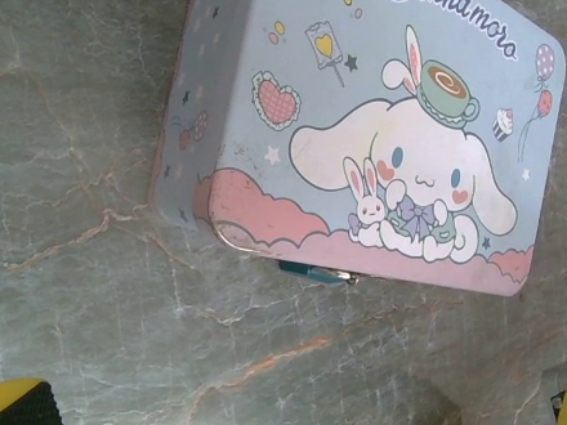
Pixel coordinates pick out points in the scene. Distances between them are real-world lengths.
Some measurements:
1. Give me the direct distance from the point at [130, 267] to the point at [8, 339].
~2.1 inches
2. depth of the point at [186, 35]
~8.5 inches
3. Quick one: the point at [130, 267] nearer the lens than the point at [235, 25]? Return a boolean.
false
4. the point at [322, 220] or the point at [367, 341] nearer to camera
the point at [322, 220]
